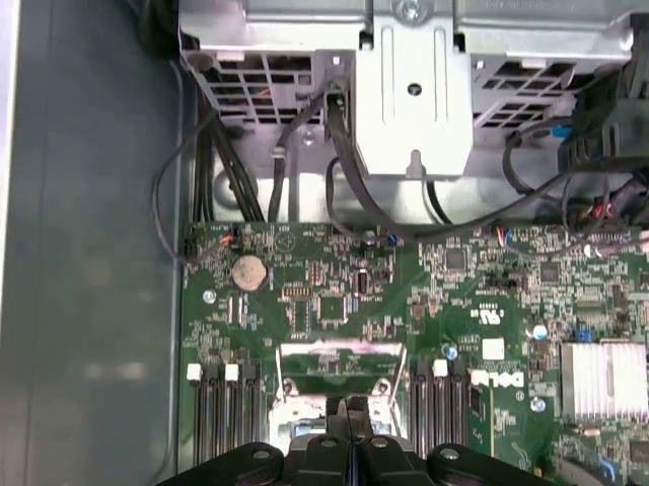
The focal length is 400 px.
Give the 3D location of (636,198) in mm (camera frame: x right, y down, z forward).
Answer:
(197, -31, 250)

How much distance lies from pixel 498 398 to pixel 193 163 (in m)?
0.24

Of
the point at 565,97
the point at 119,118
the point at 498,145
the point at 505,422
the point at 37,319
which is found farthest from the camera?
the point at 498,145

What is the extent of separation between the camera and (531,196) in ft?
0.75

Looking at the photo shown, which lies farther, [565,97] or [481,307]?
[481,307]

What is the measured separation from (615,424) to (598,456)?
21 millimetres

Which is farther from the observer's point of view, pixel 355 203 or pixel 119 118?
pixel 355 203

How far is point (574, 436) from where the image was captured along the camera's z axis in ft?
0.78

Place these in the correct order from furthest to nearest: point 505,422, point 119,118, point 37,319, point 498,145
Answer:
point 498,145
point 505,422
point 119,118
point 37,319

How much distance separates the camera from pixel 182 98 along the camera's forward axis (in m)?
0.24

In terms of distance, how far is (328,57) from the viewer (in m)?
0.17

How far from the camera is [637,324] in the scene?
24.4 centimetres

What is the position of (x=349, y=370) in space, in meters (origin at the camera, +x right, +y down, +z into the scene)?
(0.015, 0.072, 0.237)

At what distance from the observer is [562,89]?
20.3 centimetres

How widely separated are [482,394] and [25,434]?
0.20 meters

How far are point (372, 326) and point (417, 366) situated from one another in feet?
0.11

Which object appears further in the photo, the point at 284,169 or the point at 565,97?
the point at 284,169

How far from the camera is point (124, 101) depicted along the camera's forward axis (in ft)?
0.57

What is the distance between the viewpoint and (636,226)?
0.822ft

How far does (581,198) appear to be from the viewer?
26.3 centimetres

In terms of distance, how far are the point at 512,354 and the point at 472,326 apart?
0.03 meters

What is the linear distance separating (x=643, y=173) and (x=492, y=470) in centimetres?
18.0

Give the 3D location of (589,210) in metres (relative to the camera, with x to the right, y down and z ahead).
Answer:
(0.163, -0.024, 0.244)
